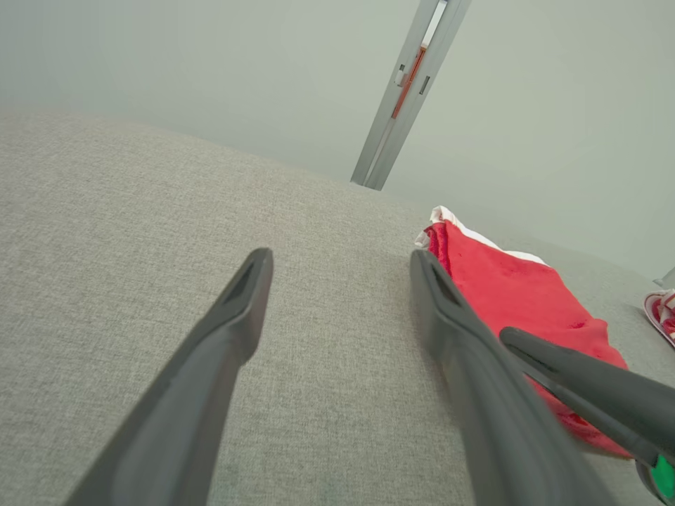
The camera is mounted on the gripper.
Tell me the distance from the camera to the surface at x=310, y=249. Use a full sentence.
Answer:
The surface at x=310, y=249 lies at roughly 11.8 inches from the camera.
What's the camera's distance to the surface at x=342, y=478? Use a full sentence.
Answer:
Relative to the camera, the surface at x=342, y=478 sits at a depth of 6.9 inches.
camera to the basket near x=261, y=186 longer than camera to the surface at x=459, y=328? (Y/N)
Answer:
I'd need a view that shows the basket, and this one doesn't.
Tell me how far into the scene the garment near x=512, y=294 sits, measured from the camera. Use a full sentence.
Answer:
From the lens, the garment near x=512, y=294 is about 10.6 inches away.
